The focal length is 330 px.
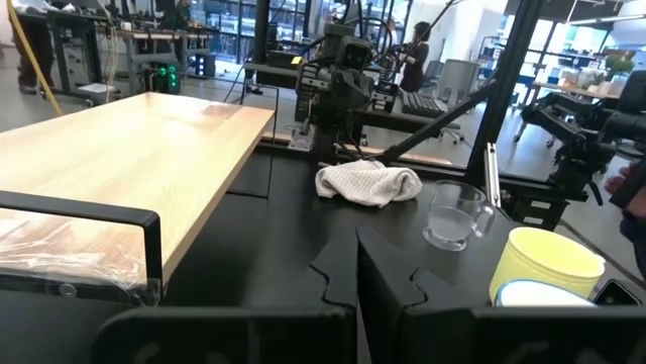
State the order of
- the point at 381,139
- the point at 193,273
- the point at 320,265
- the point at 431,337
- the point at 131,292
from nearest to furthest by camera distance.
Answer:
the point at 431,337
the point at 320,265
the point at 131,292
the point at 193,273
the point at 381,139

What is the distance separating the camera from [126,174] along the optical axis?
242 mm

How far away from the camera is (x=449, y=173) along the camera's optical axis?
2.544 ft

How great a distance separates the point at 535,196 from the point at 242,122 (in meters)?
0.70

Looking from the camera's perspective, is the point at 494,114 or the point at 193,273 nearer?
the point at 193,273

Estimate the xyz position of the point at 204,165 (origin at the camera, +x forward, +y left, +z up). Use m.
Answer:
(0.277, 0.103, 0.017)

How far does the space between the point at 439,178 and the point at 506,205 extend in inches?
7.16

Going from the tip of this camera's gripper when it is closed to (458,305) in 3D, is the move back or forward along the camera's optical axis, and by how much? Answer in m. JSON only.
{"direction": "back", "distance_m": 0.053}

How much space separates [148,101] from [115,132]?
0.14 meters

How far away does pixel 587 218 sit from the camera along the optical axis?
2809 millimetres

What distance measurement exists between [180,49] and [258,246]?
513.6 centimetres

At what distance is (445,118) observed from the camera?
2.359 ft

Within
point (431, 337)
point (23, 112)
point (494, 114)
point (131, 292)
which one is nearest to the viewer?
point (431, 337)

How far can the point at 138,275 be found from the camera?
145 millimetres

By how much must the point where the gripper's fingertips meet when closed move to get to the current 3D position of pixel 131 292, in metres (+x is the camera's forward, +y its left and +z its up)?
(0.032, 0.095, -0.028)

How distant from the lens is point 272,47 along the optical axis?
123.6 cm

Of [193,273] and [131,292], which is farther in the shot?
[193,273]

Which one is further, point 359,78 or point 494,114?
point 494,114

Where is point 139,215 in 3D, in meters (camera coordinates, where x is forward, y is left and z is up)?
(0.132, 0.076, -0.013)

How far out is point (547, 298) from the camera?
0.792ft

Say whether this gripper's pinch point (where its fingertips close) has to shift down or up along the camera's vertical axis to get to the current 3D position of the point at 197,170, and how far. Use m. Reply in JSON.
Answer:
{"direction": "up", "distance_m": 0.031}

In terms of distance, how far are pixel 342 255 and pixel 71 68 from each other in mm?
4735

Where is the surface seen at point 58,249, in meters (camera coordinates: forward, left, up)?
(0.154, 0.128, -0.030)

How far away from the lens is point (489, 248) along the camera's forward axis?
49.9 cm

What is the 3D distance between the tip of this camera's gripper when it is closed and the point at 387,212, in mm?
463

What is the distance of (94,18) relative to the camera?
3.48m

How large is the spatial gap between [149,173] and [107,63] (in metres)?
4.68
